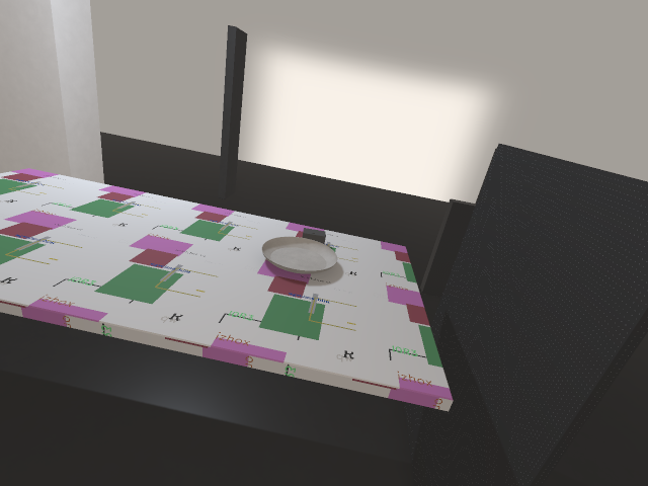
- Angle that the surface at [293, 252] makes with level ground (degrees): 0
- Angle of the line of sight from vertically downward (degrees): 67
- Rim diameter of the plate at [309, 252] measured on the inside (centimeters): 21
